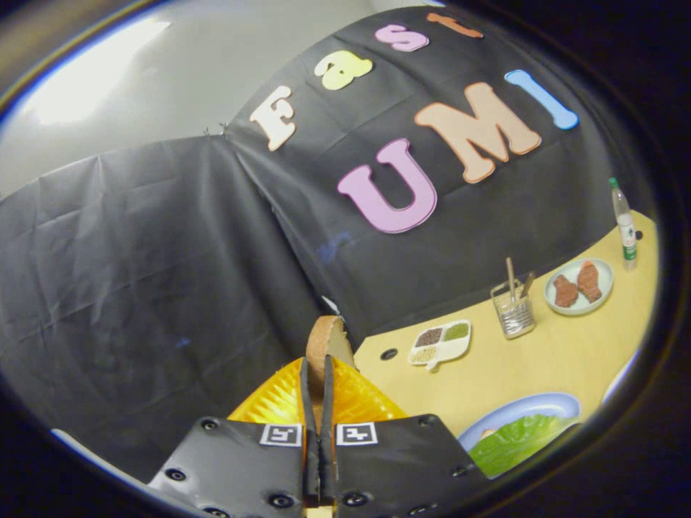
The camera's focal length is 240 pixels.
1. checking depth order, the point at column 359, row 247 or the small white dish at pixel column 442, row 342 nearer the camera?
the small white dish at pixel column 442, row 342
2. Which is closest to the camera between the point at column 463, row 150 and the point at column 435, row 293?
the point at column 463, row 150
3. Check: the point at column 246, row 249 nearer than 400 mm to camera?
nope
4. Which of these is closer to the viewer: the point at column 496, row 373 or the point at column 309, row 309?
the point at column 496, row 373
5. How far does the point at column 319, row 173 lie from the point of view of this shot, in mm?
roughly 907 mm
